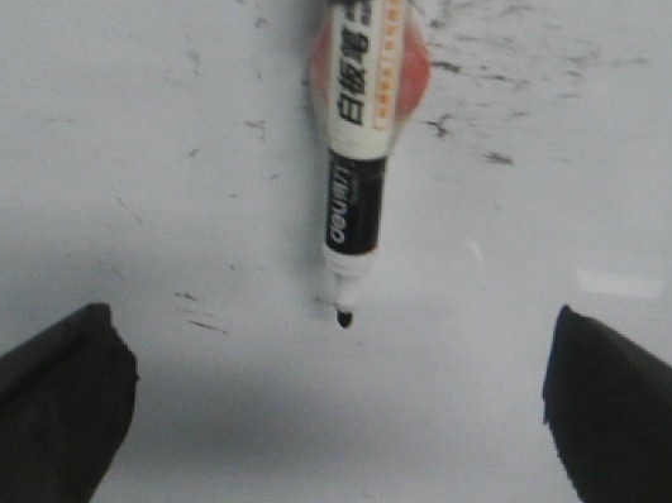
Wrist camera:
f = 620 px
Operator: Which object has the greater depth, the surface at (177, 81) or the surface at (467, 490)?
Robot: the surface at (467, 490)
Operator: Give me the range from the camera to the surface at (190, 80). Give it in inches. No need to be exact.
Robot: about 7 inches
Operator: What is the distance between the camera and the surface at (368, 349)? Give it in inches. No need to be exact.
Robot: about 9 inches
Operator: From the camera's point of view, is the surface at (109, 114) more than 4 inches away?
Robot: yes
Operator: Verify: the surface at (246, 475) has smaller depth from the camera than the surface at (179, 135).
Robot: no
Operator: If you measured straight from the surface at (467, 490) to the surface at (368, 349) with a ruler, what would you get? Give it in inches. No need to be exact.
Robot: about 3 inches
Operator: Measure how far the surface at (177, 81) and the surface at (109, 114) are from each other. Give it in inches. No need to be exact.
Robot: about 1 inch
